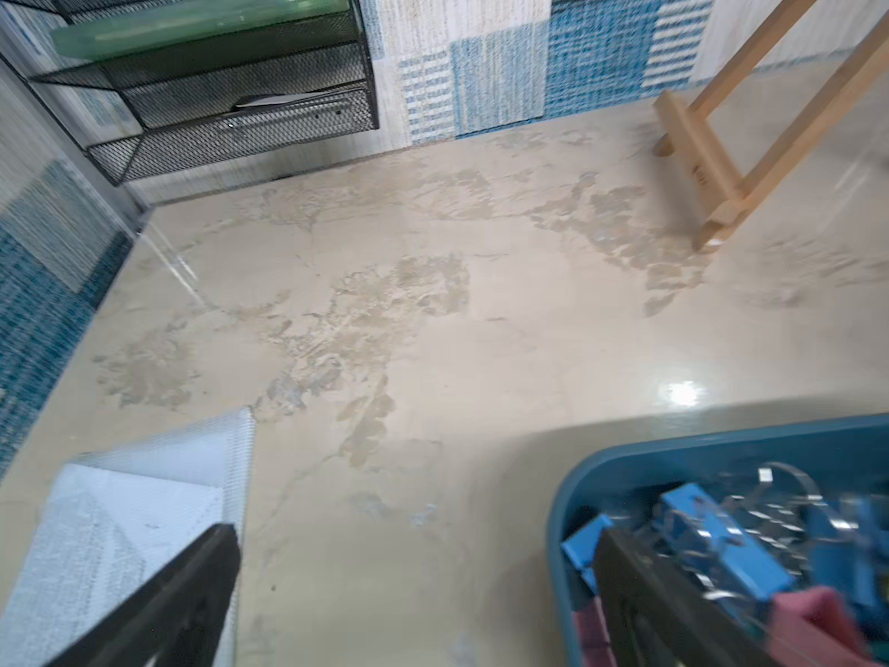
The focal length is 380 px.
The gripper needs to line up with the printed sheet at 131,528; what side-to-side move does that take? Around 0.203 m left.
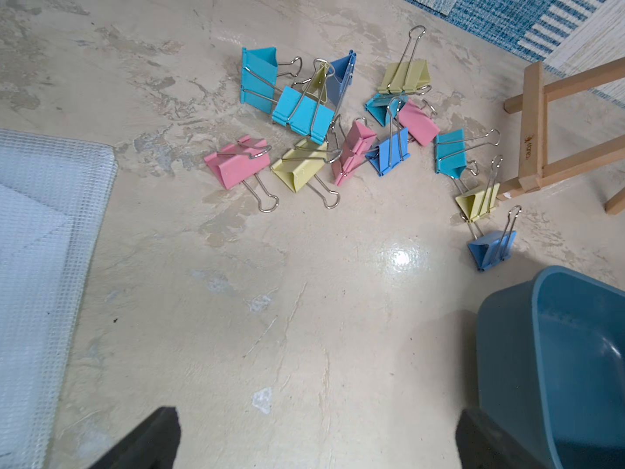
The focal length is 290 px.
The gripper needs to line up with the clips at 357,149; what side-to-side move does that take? Around 0.032 m right.
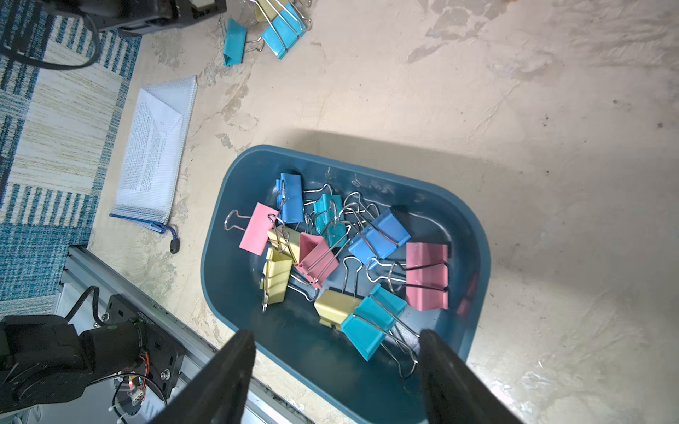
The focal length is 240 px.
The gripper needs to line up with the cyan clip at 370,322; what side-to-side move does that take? Around 0.029 m right.
